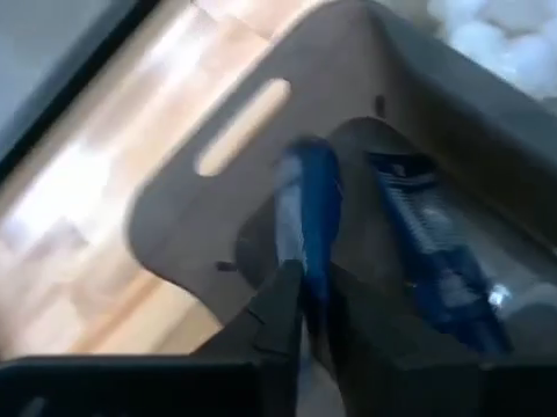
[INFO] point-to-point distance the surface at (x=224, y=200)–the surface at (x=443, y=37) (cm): 13.6
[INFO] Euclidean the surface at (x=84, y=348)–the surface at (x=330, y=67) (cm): 23.2
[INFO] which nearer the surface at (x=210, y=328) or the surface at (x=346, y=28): surface at (x=346, y=28)
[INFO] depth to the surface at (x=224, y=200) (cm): 19.6
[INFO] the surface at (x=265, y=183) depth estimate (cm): 21.5
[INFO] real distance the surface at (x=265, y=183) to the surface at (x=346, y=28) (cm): 9.2
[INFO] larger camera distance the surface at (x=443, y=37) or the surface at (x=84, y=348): surface at (x=84, y=348)
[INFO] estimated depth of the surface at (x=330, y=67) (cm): 17.1
